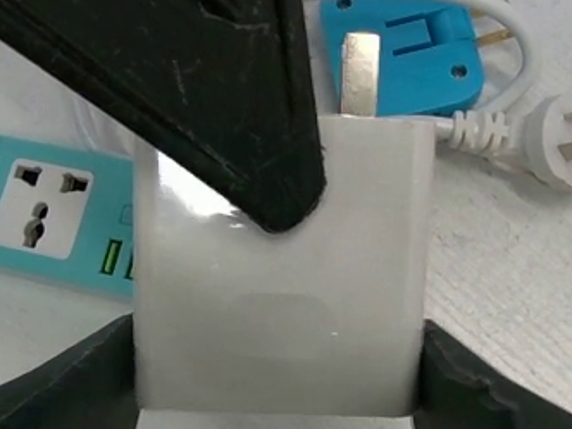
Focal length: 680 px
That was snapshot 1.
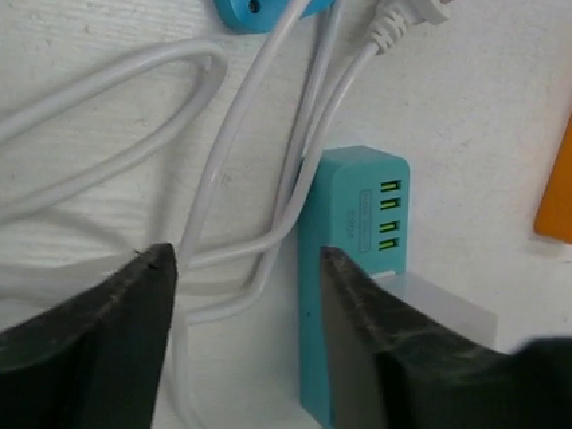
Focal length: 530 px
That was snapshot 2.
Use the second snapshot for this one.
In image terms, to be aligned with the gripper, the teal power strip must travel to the left.
